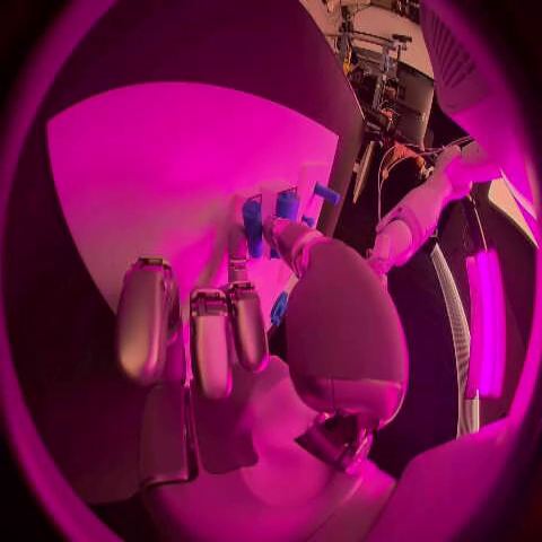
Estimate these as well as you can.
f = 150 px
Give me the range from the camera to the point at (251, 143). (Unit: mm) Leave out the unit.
108

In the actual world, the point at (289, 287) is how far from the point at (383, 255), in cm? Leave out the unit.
24.2

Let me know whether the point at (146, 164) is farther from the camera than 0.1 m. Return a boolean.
false

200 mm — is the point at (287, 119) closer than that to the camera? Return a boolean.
true

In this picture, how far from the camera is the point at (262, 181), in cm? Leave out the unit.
13.8

